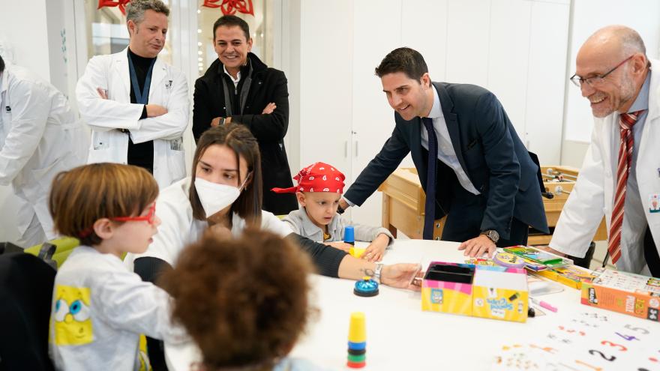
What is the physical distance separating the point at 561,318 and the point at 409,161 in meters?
3.35

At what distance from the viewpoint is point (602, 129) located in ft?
6.13

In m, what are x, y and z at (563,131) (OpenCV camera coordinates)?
(2.44, -0.56, 5.21)

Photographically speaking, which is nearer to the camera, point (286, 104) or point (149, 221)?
point (149, 221)

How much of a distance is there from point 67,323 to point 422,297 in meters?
0.88

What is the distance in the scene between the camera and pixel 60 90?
3.67 meters

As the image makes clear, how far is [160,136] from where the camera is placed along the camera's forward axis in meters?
2.64

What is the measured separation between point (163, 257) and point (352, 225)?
898mm

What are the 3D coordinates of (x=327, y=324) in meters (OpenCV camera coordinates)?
(-0.01, 0.36, 1.28)

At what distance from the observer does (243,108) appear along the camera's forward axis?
280 cm

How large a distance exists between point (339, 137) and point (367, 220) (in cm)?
82

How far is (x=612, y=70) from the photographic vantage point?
5.56 ft

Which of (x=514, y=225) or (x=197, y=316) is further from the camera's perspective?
(x=514, y=225)

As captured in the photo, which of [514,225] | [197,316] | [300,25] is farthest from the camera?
[300,25]

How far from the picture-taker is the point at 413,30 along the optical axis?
14.9 ft

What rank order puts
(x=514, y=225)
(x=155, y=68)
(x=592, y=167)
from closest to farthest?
(x=592, y=167)
(x=514, y=225)
(x=155, y=68)

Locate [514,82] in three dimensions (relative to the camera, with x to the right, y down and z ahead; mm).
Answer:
(1830, -1021, 4961)

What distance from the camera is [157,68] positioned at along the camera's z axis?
2742 mm

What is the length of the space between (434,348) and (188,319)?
666mm

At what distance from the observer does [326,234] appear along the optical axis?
87.0 inches

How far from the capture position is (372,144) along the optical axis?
14.9 feet

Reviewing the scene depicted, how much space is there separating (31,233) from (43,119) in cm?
76

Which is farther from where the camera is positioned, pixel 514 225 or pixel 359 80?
pixel 359 80
